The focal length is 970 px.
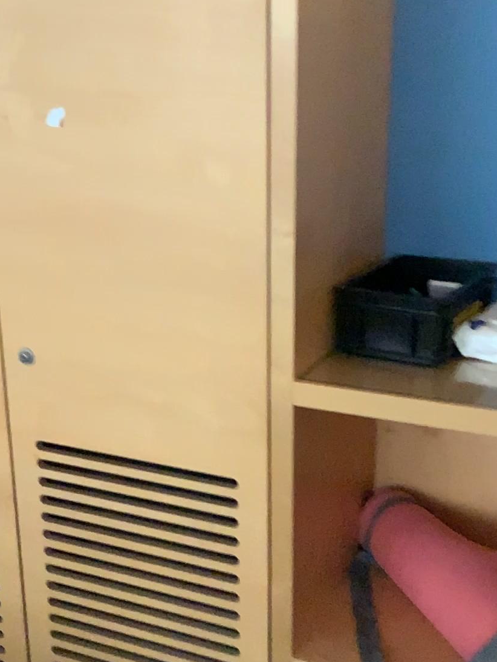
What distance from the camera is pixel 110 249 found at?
1582mm

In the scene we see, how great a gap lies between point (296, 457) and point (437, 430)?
0.43 m

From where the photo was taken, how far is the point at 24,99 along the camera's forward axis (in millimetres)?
1578

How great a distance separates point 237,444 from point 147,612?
1.37ft

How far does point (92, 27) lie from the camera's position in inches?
58.4

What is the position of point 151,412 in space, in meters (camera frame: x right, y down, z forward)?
(-0.16, 0.14, 1.64)

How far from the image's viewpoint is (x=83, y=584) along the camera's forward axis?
1817 mm

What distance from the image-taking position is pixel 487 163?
173 centimetres

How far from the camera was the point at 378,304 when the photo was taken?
1614 mm

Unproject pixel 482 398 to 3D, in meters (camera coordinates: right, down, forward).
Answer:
(0.36, 0.10, 1.46)

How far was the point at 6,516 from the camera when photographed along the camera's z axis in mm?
1855

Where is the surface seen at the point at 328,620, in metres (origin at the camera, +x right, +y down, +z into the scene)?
(0.14, 0.52, 1.72)

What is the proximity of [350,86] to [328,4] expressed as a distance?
0.19 m

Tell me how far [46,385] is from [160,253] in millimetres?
357

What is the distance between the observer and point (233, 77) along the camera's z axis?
1405 mm

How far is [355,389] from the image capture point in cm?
150
